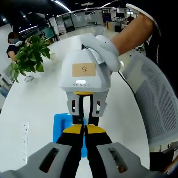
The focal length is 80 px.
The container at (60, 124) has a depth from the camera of 12 inches.
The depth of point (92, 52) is 3 inches.
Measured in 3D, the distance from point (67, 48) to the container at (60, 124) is 35 inches.
